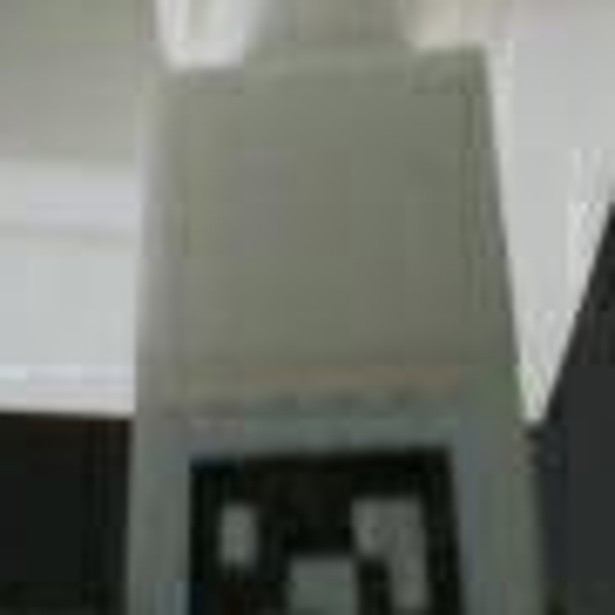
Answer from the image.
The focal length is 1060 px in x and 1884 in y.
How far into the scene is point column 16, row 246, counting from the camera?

13.7 cm

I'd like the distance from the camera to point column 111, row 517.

20.8 cm

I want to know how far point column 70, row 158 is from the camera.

13.2 cm

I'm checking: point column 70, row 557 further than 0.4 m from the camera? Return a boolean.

false

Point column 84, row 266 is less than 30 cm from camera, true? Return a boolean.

true

